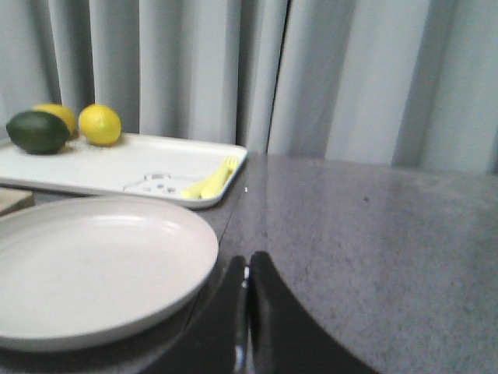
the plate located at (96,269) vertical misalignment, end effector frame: 11 cm down
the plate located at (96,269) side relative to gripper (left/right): Left
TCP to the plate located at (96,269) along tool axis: 17 cm
